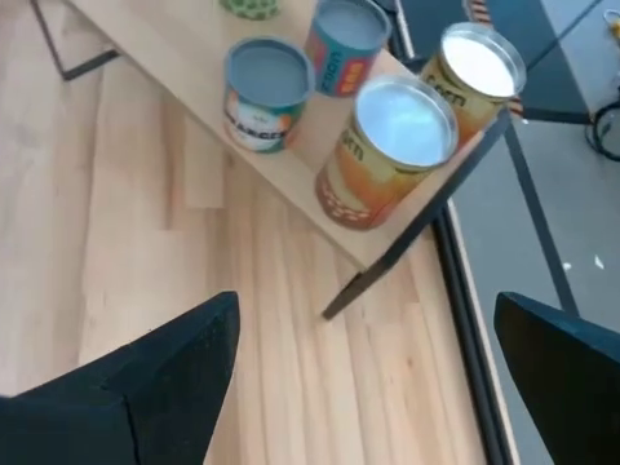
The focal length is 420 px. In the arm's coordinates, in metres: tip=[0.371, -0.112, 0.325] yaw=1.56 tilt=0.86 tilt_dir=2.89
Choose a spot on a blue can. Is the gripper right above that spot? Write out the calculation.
Blue can: at (350, 31)
Where the gripper would land: (248, 408)
Offset right in the image ≈ 0.037 m
Offset up in the image ≈ 0.266 m
Image right, in the arm's axes = (cos(yaw), sin(yaw)) = (cos(1.56), sin(1.56)) = (0.011, 1.000)
Image up, in the arm's axes = (-sin(yaw), cos(yaw)) = (-1.000, 0.011)
Move = offset right × image right + offset up × image up = 0.037 × (0.011, 1.000) + 0.266 × (-1.000, 0.011) = (-0.266, 0.040) m
New position = tip + move = (0.371, -0.112) + (-0.266, 0.040) = (0.105, -0.072) m
Length of the move = √((-0.266)² + 0.040²) = 0.269 m
Lined up (within 0.02 m)? 0.269 ≥ 0.02, so no
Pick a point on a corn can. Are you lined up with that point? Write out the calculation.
Corn can: at (473, 71)
Where the gripper would land: (248, 408)
Offset right in the image ≈ 0.113 m
Offset up in the image ≈ 0.201 m
Image right, in the arm's axes = (cos(yaw), sin(yaw)) = (cos(1.56), sin(1.56)) = (0.011, 1.000)
Image up, in the arm's axes = (-sin(yaw), cos(yaw)) = (-1.000, 0.011)
Move = offset right × image right + offset up × image up = 0.113 × (0.011, 1.000) + 0.201 × (-1.000, 0.011) = (-0.200, 0.115) m
New position = tip + move = (0.371, -0.112) + (-0.200, 0.115) = (0.171, 0.003) m
Length of the move = √((-0.200)² + 0.115²) = 0.231 m
Lined up (within 0.02 m)? 0.231 ≥ 0.02, so no
